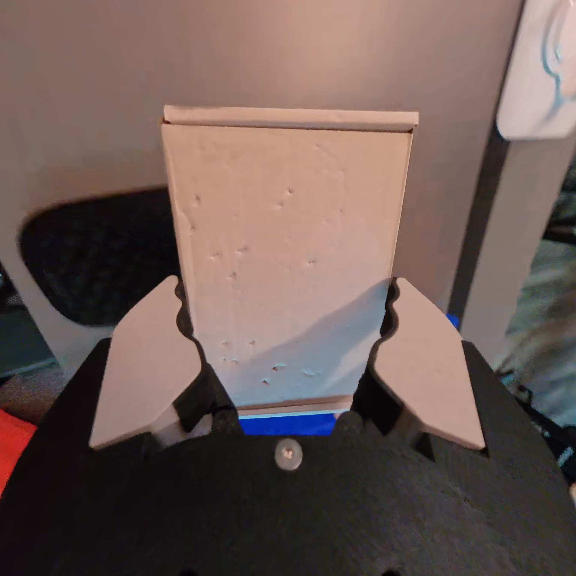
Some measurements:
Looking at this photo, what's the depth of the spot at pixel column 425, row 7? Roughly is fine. 25 cm
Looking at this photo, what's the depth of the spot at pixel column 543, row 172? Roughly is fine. 38 cm
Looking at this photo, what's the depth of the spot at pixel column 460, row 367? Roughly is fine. 7 cm
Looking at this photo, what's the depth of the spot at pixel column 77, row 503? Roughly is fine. 5 cm
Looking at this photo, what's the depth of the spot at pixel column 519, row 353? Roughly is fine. 208 cm
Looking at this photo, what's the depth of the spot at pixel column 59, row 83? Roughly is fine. 19 cm
